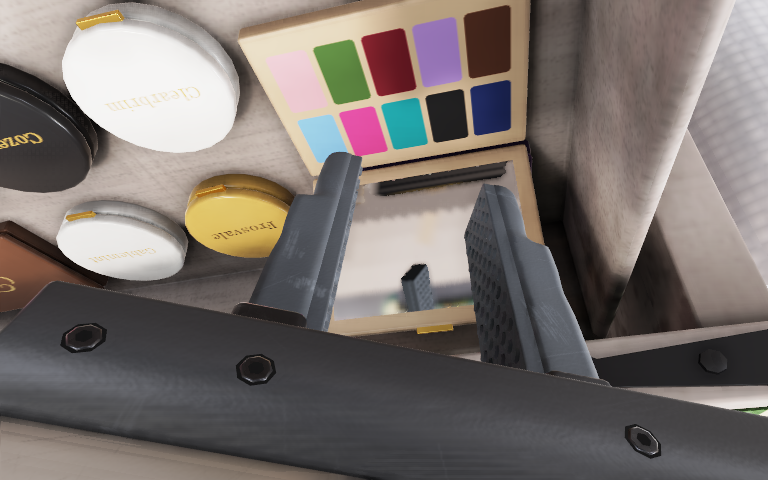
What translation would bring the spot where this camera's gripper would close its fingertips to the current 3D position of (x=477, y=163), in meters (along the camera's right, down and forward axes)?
(0.034, -0.022, 0.074)

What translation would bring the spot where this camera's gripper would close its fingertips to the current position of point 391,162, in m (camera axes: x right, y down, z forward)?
(-0.006, -0.024, 0.082)

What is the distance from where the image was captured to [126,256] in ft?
0.935

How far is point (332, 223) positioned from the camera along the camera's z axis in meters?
0.112

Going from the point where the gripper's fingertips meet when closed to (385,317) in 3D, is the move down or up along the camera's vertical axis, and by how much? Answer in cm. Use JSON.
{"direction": "down", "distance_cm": 4.9}

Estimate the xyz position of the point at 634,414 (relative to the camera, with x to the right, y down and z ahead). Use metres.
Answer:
(0.034, 0.024, 0.066)

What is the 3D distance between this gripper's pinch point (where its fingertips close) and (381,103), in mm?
67

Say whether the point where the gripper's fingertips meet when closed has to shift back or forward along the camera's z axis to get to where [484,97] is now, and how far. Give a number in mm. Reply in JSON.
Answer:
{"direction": "forward", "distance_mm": 49}

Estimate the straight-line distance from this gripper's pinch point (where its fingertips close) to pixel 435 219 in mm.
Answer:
73

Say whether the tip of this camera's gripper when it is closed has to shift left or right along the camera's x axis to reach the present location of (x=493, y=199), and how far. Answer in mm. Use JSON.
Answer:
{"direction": "right", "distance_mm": 22}

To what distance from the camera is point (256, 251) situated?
28.4 cm

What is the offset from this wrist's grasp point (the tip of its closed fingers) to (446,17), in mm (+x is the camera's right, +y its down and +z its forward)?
(12, -65, 18)

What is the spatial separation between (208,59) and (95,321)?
0.140 metres

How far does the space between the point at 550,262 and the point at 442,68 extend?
0.337ft

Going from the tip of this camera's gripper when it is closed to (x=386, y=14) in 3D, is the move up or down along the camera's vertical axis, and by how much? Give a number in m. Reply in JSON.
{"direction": "up", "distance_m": 0.065}

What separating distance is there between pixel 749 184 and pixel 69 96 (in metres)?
0.411

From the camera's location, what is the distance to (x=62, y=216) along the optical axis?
0.277 meters

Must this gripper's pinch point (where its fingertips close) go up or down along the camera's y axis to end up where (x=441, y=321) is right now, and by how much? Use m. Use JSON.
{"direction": "down", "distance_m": 0.049}

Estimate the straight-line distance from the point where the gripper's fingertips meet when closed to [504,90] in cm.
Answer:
7.7

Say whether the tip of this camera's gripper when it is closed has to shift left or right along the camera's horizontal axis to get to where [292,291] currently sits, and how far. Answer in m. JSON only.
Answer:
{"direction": "left", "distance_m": 0.027}
